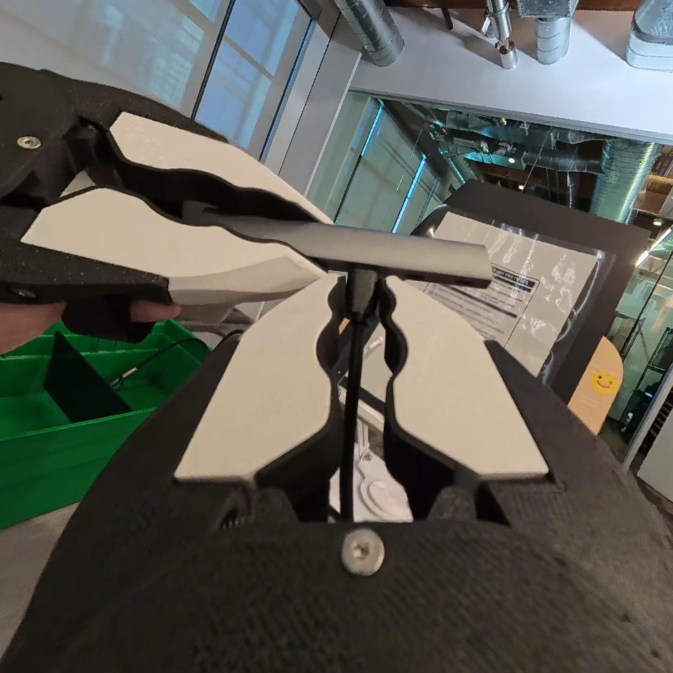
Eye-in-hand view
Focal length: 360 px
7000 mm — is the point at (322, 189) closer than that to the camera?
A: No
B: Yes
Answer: B
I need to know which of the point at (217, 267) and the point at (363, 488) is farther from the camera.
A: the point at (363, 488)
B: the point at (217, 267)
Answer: A
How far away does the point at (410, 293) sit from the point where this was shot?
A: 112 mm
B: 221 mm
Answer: A
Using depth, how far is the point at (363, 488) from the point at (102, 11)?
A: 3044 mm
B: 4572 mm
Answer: A
